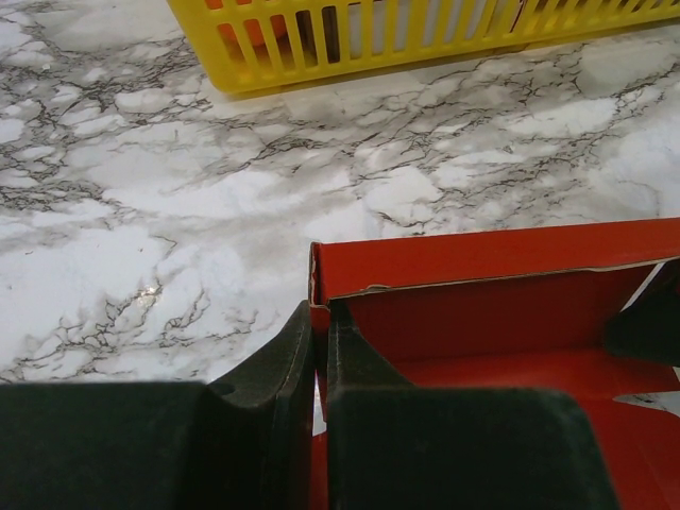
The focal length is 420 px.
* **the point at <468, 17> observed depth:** 25 centimetres.
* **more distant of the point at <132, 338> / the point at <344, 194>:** The point at <344, 194>.
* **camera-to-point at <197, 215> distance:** 24 centimetres.
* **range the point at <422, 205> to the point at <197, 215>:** 13 centimetres.
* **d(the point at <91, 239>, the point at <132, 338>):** 7 centimetres.
